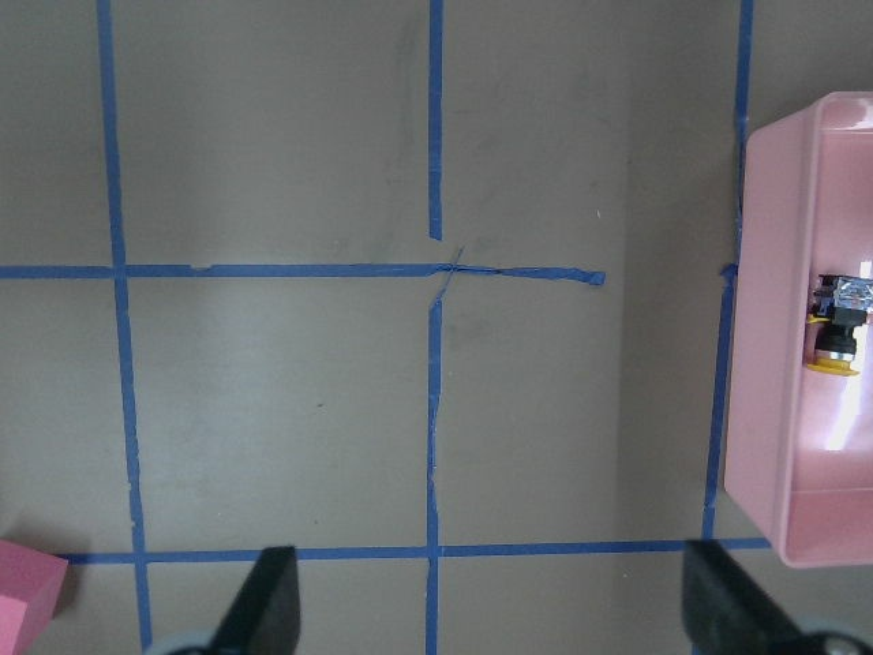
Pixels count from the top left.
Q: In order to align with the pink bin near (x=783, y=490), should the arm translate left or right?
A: right
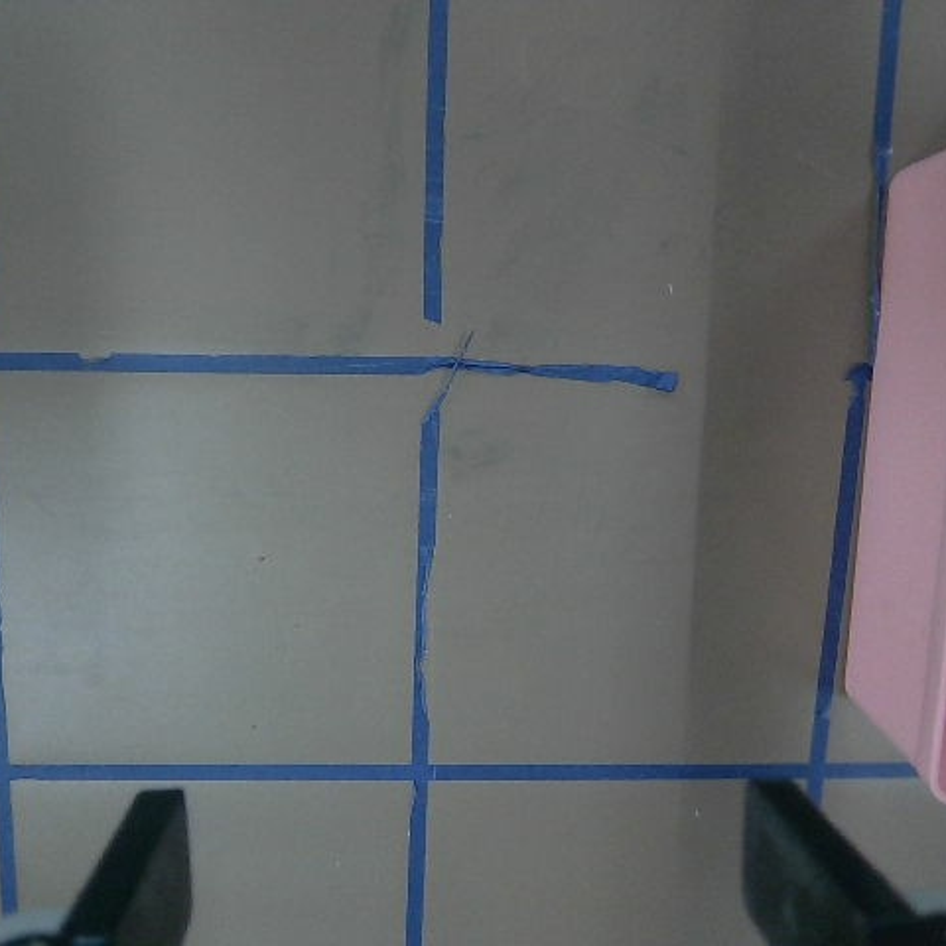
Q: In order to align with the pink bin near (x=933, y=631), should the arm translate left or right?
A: right
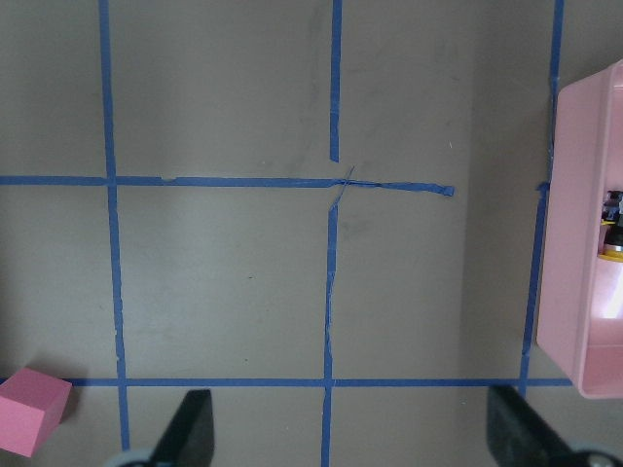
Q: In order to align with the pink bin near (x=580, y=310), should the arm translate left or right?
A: right
